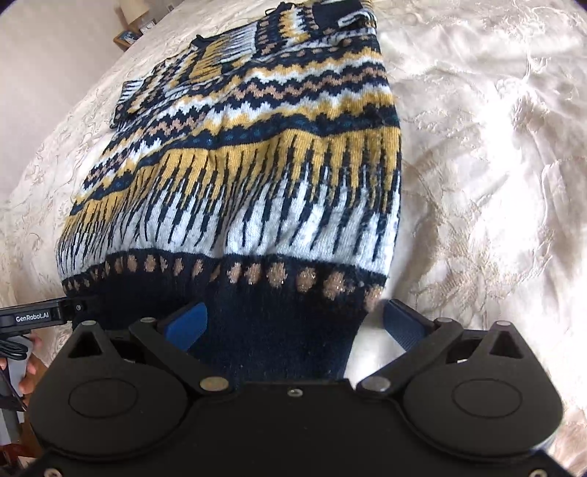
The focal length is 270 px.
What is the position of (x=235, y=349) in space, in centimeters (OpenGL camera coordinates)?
(-3.4, -5.8, -14.2)

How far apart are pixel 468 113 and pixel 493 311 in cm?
12.9

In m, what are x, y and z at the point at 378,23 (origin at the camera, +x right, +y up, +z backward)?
(0.095, 0.255, -0.235)

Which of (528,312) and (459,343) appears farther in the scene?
(528,312)

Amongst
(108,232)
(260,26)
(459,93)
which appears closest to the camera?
(459,93)

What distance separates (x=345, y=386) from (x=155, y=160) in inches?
9.68

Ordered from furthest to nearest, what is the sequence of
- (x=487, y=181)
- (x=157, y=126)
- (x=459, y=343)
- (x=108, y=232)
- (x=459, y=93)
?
(x=157, y=126) → (x=108, y=232) → (x=459, y=93) → (x=487, y=181) → (x=459, y=343)

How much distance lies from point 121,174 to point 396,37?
32.5 cm

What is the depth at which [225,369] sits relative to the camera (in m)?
0.140

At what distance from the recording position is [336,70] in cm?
20.3

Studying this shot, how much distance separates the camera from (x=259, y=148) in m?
0.186

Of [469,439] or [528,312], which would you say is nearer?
[469,439]

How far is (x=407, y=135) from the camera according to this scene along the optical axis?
0.152 metres

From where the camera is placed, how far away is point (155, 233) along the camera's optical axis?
177mm

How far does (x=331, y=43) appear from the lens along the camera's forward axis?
234mm

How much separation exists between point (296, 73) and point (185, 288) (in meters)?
0.207

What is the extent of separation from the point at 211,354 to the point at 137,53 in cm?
111.3

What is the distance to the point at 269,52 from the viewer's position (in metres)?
0.268

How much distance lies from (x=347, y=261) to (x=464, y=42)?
259 millimetres

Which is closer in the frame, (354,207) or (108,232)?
(354,207)

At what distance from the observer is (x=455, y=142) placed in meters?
0.141

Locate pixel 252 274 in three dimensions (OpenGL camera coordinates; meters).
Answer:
(-0.025, -0.017, -0.150)

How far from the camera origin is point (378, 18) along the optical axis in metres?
0.243
